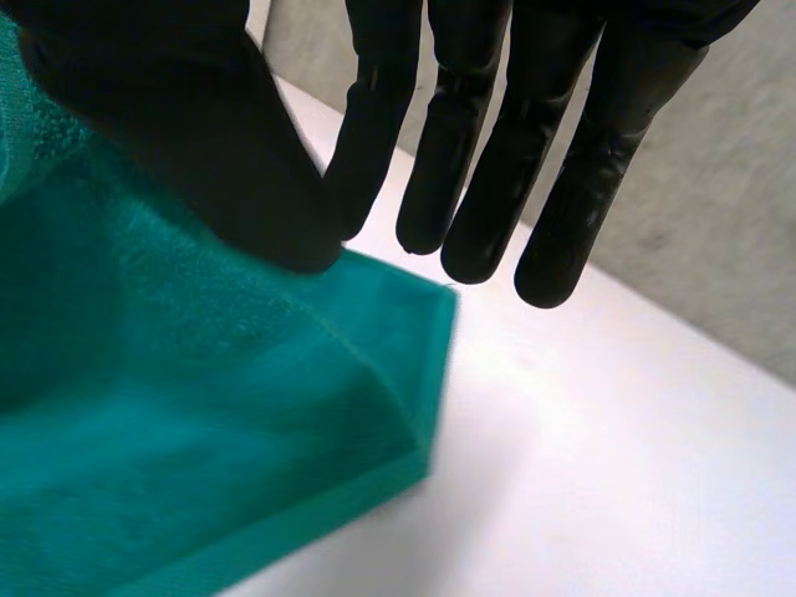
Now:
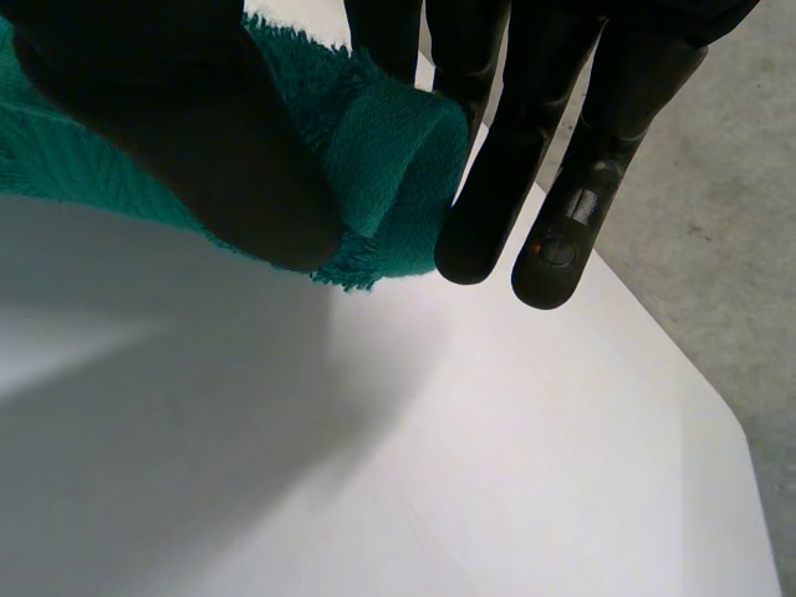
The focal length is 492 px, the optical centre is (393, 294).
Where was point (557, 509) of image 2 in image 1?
out of view
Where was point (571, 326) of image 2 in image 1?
[744, 464]
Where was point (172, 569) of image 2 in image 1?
out of view
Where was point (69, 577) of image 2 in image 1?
out of view
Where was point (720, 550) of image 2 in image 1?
out of view
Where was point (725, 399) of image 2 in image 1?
out of view
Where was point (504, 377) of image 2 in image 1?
[701, 564]
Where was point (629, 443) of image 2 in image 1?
out of view
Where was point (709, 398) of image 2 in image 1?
out of view
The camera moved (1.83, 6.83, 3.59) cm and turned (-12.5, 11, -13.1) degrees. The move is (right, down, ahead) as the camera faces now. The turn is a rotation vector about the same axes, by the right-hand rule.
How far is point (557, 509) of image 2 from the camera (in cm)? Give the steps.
Same point in image 1: out of view, so can't triangulate
Depth by eye ~ 26.1 cm
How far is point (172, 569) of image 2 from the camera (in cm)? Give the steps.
Same point in image 1: out of view, so can't triangulate
Depth by eye ~ 13.6 cm
